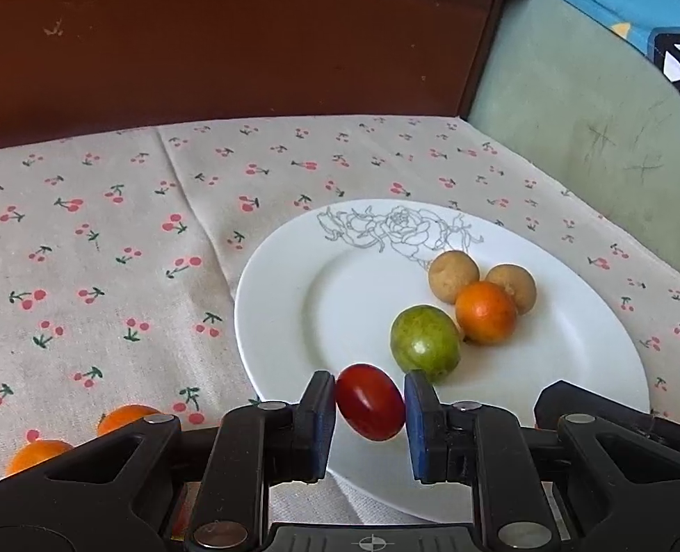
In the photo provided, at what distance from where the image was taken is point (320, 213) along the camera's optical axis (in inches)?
10.94

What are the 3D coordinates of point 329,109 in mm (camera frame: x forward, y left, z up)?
(419, 10, 139)

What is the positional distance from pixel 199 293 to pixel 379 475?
114mm

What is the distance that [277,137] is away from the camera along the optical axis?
0.362 meters

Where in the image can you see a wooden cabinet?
(228, 13)

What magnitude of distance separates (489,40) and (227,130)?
0.865 ft

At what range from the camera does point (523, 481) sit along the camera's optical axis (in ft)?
0.239

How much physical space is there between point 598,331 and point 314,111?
0.281 m

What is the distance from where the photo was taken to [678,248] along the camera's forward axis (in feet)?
1.024

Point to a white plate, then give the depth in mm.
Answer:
(318,305), 236 mm

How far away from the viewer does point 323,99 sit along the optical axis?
41.0cm

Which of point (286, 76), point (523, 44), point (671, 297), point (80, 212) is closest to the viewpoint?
point (80, 212)

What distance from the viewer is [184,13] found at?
31.8cm

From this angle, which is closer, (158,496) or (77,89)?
(158,496)

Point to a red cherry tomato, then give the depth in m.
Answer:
(369,401), 0.138 m

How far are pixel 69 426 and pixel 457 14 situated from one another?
16.50 inches

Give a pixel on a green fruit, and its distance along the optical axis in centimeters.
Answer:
(425, 343), 20.3 centimeters

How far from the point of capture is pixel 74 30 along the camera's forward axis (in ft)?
0.965

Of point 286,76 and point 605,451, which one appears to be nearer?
point 605,451

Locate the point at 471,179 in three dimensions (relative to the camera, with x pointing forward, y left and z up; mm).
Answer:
(379, -98, 73)

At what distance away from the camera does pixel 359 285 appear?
10.05 inches
